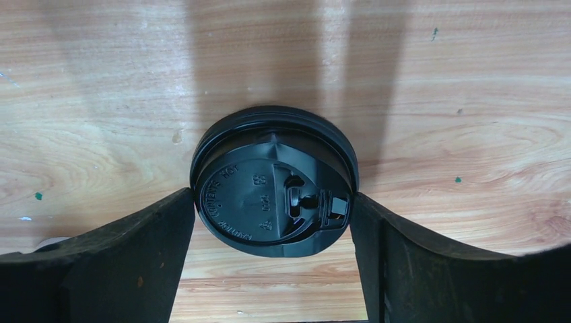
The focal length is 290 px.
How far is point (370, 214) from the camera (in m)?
0.11
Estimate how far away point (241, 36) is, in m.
0.11
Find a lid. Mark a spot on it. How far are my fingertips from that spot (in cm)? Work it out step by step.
Where the fingertips would meet: pixel (271, 194), depth: about 14.9 cm
Lid: pixel (274, 177), depth: about 13.2 cm
Ahead = object depth - fingertip depth = 13.2 - 14.9 = -1.7 cm
Right of the fingertips: about 0.2 cm
Down from the fingertips: about -1.0 cm
Total distance = sqrt(ahead^2 + right^2 + down^2) = sqrt((-1.7)^2 + 0.2^2 + (-1.0)^2) = 2.0 cm
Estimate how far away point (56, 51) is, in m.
0.12
